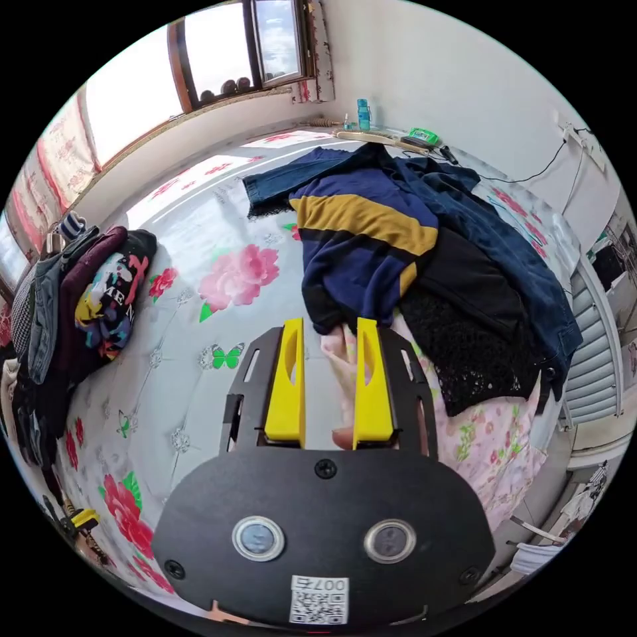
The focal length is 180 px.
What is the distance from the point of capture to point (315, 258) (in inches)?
12.21

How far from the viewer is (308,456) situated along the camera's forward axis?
4.7 cm

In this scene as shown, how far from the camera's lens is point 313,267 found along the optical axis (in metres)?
0.311

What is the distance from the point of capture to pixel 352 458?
0.152ft

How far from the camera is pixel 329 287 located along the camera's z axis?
0.305 m

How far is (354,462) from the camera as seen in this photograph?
45mm

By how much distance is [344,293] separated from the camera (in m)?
0.293

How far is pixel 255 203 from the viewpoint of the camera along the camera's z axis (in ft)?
1.416
